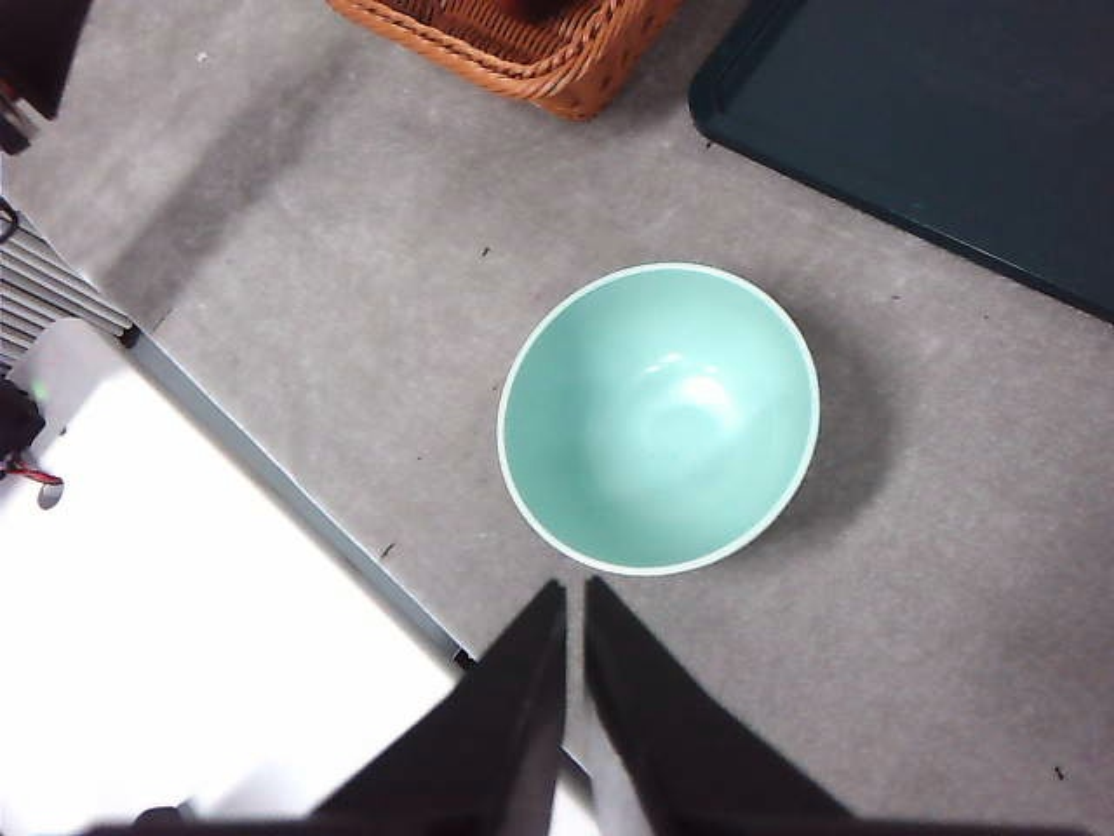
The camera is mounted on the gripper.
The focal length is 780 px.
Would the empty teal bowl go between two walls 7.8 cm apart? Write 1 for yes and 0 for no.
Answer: 0
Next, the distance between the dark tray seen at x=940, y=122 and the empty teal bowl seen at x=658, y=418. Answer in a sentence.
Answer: The distance is about 17.5 cm.
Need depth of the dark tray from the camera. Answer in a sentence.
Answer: The depth is 33.8 cm.
